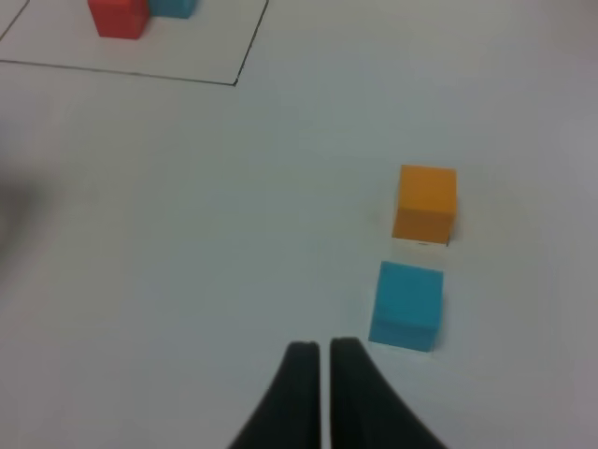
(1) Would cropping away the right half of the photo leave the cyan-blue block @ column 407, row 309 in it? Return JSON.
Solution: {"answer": "no"}
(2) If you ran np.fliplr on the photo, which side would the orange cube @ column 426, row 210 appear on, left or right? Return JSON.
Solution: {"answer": "left"}
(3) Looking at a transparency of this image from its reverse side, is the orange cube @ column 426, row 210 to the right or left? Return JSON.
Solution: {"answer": "left"}
